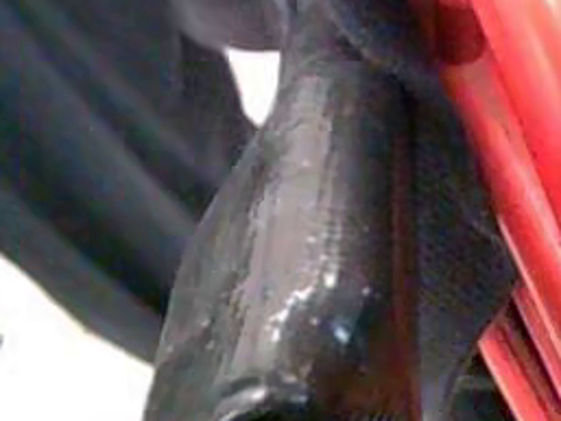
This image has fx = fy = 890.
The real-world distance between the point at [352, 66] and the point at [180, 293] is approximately 22 millimeters.
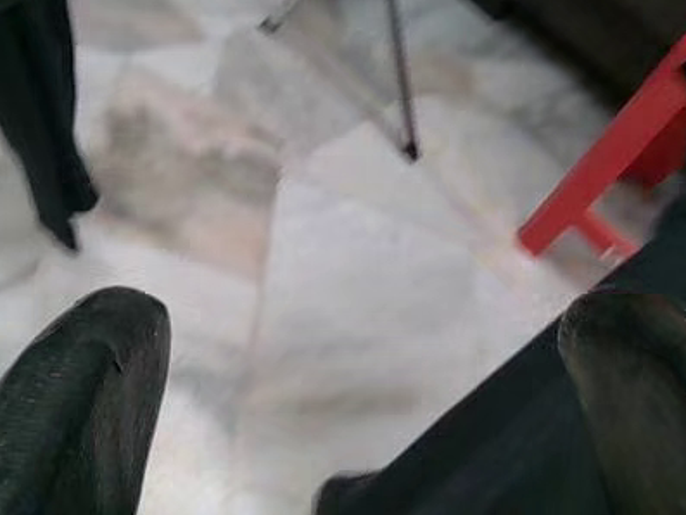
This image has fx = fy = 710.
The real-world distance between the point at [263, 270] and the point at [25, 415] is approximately 955 millimeters.
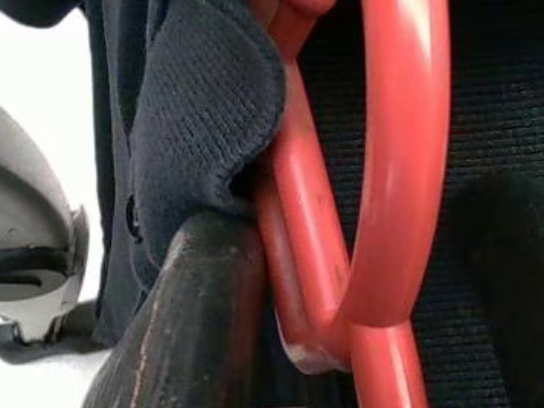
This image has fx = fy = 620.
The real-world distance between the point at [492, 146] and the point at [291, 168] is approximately 39 millimeters.
